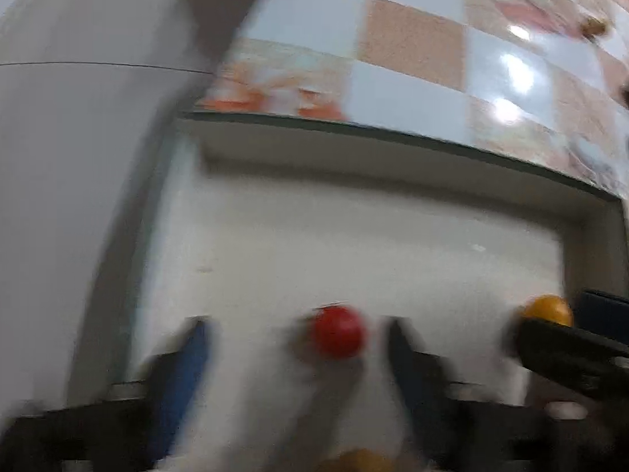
Q1. How far apart, point to point, are the checkered tablecloth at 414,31 and the red tomato at 338,332? Measure in meters.
A1. 0.178 m

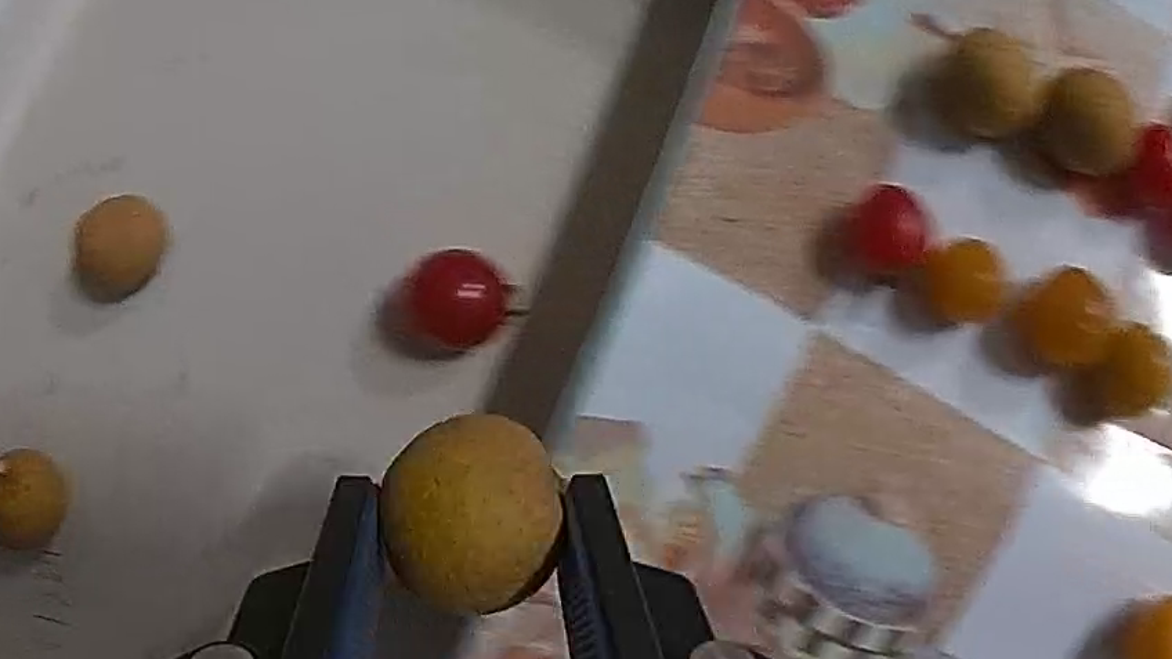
Q2. How far apart, point to point, are the tan round fruit at 474,510 and the lone orange fruit at 1160,634? Measure in meters.
A2. 0.168 m

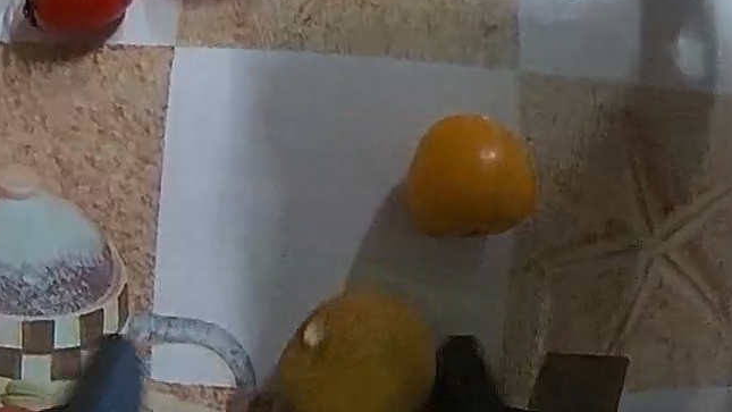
Q3. How far apart, point to point, are the yellow fruit at 356,369 and the orange tomato at 470,176? Measure in meters.
A3. 0.036 m

